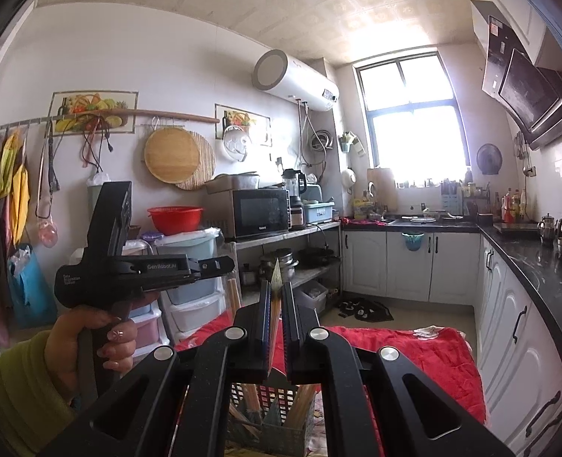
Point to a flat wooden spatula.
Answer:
[276, 285]

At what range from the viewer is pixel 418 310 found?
161.6 centimetres

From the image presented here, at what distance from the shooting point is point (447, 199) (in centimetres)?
176.0

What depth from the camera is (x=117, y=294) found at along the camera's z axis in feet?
0.46

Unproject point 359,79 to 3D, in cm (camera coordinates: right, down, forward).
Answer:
(98.2, -185.0, 228.1)

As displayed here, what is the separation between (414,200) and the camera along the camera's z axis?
2.03 meters

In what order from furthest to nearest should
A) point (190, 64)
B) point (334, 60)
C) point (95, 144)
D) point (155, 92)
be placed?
point (334, 60) → point (190, 64) → point (155, 92) → point (95, 144)

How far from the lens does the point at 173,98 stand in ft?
3.99

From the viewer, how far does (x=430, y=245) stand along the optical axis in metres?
1.50

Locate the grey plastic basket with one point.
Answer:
[278, 431]

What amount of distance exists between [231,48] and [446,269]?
101.36 inches

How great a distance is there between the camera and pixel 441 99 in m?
1.70

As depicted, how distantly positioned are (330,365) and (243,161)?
1658 mm

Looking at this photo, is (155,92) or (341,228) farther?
(341,228)

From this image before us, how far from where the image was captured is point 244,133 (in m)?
1.58

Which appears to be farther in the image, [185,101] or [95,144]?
[185,101]

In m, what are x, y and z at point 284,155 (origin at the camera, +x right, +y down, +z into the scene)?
(0.034, -0.666, 2.017)

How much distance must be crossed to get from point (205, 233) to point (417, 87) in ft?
8.54

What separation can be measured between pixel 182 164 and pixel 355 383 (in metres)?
1.43
